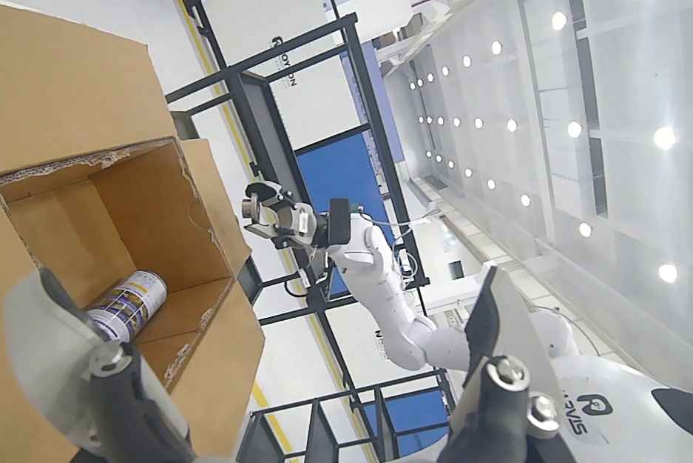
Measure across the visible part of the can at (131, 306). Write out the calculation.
Physical span ≈ 6.4 cm
Edges: (112, 287), (147, 322)
Span in pixels = sqrt((147 - 112)^2 + (322 - 287)^2) = 49 px
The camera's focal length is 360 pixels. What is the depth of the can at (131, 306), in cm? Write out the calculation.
Depth = focal length * physical span / span in pixels = 360 * 6.4 / 49 = 47.0 cm
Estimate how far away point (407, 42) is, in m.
5.652
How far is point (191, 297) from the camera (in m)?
0.539
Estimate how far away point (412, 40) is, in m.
5.608
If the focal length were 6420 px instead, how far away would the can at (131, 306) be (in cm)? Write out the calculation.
Depth = focal length * physical span / span in pixels = 6420 * 6.4 / 49 = 838.5 cm
